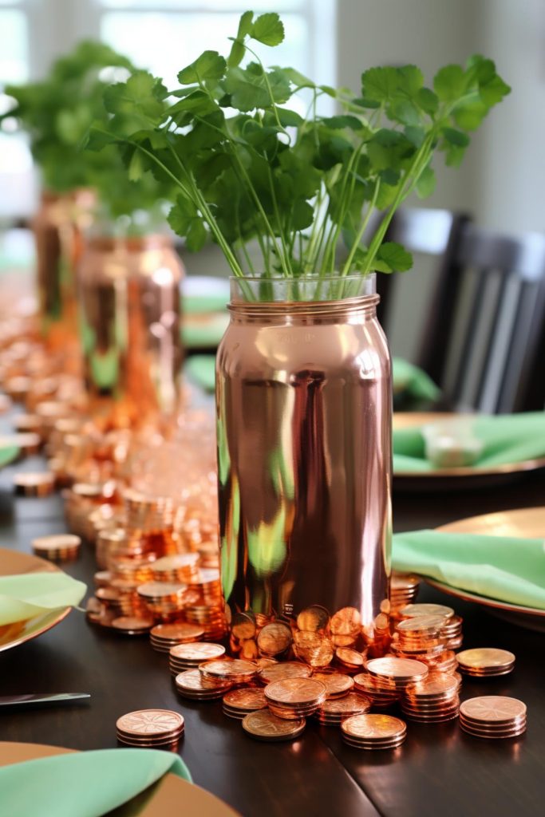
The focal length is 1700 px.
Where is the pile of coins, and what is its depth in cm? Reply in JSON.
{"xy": [151, 728], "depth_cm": 61.8}
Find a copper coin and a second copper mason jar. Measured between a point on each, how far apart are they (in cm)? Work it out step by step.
Copper coin: pixel (492, 709), depth ≈ 62.4 cm
Second copper mason jar: pixel (305, 451), depth ≈ 66.6 cm
Offset in the image plane ≈ 11.6 cm
Depth offset = 66.6 - 62.4 = 4.2 cm
Distance = √(offset in the image plane² + depth offset²) = √(11.6² + 4.2²) = 12.3 cm
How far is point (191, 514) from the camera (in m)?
0.854
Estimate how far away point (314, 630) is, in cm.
66.9
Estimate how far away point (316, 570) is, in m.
0.668
